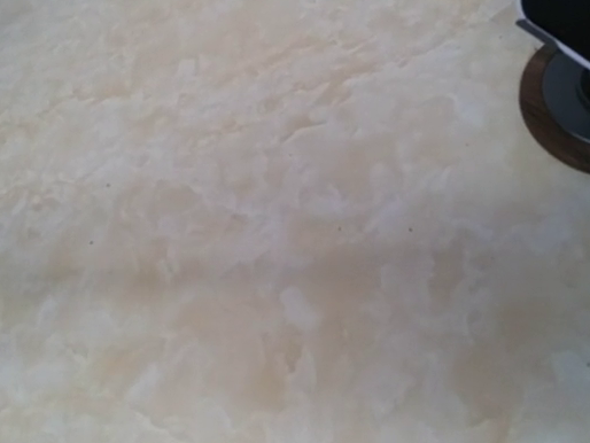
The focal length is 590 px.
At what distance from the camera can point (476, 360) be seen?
0.817 feet

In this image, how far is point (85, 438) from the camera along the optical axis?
281 millimetres

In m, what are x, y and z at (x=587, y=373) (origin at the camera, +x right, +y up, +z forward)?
(0.126, -0.066, 0.233)

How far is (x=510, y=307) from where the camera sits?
0.836 ft

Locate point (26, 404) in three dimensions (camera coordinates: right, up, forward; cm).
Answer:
(-14.8, -10.2, 29.9)

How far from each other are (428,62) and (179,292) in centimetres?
18.9

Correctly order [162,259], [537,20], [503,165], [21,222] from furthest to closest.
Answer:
[21,222], [162,259], [503,165], [537,20]

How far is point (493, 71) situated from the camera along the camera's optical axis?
31.1cm

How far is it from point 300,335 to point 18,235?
0.655 feet

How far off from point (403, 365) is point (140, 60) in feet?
0.89

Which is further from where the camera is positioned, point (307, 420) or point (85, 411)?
point (85, 411)

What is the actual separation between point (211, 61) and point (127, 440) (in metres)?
0.23

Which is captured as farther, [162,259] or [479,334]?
[162,259]

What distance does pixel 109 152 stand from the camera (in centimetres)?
36.1

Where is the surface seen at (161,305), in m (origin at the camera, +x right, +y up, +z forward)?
(-0.071, -0.045, 0.303)

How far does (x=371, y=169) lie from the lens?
0.30m

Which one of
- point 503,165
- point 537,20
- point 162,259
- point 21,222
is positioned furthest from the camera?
point 21,222

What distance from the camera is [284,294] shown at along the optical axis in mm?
288

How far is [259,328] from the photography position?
28.3 cm

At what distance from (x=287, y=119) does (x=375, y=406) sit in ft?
0.55

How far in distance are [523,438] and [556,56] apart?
19.7cm

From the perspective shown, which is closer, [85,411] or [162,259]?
[85,411]

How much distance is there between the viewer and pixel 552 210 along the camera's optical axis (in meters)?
0.27
